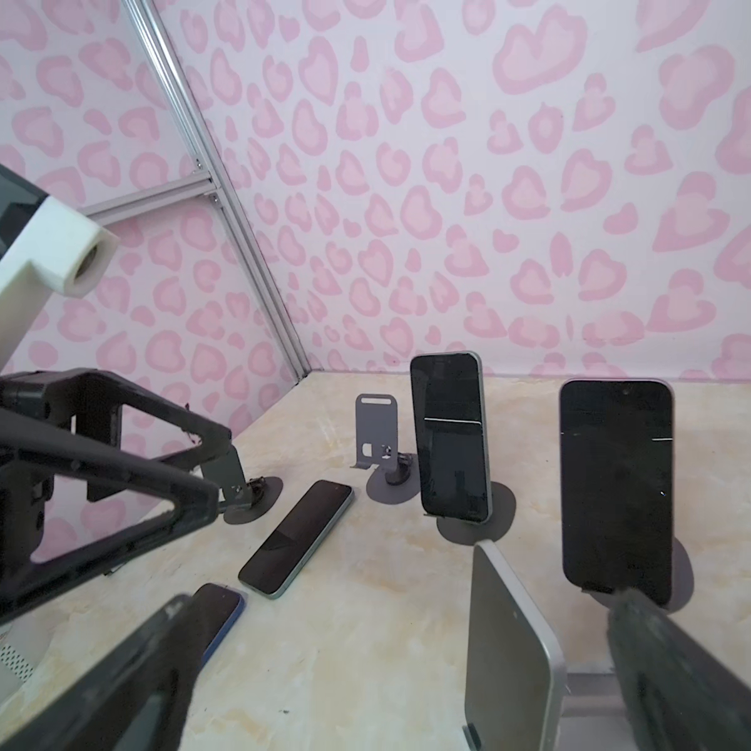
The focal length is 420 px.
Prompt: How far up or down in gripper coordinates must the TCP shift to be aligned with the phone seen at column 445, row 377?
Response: down by 84 mm

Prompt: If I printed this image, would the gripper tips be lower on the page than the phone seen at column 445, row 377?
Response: yes

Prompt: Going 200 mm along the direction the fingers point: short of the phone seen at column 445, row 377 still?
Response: yes

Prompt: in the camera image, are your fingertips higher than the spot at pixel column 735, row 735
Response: yes

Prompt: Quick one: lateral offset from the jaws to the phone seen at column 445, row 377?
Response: right by 43 mm

